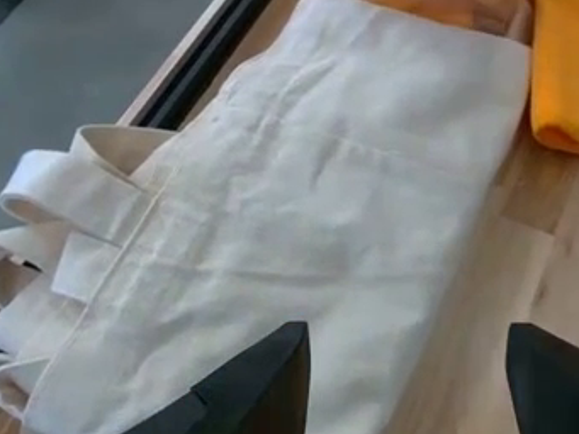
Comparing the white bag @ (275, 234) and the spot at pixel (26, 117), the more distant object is the spot at pixel (26, 117).
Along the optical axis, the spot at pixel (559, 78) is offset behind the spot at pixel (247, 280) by 4.7 centimeters.
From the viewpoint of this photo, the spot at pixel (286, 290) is 30.6 centimeters away.
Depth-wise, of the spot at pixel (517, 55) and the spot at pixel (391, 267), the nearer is the spot at pixel (391, 267).
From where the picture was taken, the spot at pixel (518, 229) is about 34.7 centimeters away.
